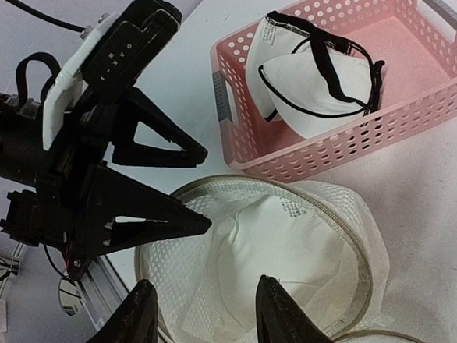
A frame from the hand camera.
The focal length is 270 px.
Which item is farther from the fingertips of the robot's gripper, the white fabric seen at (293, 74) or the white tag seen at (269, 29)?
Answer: The white tag
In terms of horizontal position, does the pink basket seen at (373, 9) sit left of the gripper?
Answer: No
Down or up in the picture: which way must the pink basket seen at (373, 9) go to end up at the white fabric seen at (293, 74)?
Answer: Down
